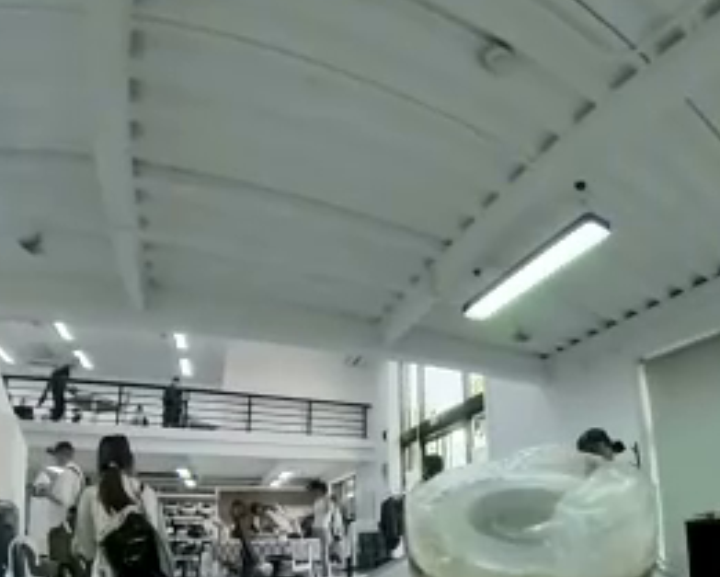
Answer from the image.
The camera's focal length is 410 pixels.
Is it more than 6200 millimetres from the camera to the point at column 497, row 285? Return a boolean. False
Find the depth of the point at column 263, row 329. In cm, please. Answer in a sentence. Along the camera's viewing axis, the point at column 263, row 329 is 364.1 centimetres out.
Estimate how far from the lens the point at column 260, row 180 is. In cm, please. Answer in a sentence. The z-distance from the camera to the point at column 260, row 180 is 252.5 centimetres.
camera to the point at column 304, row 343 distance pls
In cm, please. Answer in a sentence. The estimated depth of the point at column 304, row 343 from the camera is 372.8 centimetres.
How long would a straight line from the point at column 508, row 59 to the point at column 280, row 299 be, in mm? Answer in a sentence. The distance separating the point at column 508, row 59 and the point at column 280, row 299 is roughly 2544 millimetres.
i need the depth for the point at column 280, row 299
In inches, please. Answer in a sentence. The range from the camera to the point at column 280, row 299 is 145.7 inches.
